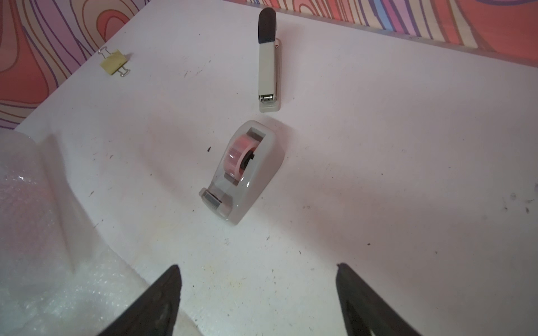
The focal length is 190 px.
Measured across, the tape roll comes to 2.5cm.
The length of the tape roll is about 4.8cm.
